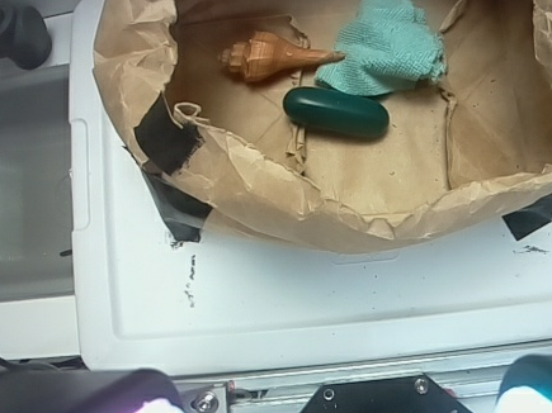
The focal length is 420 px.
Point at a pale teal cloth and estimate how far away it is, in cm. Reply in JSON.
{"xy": [385, 50], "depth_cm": 27.3}
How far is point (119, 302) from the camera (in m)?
0.291
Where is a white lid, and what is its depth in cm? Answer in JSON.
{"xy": [385, 292], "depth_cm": 28.6}
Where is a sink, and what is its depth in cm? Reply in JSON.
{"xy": [0, 191], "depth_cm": 36.6}
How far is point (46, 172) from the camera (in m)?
0.367
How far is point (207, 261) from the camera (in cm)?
29.2
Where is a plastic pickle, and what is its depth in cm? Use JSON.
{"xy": [336, 113], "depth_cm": 27.5}
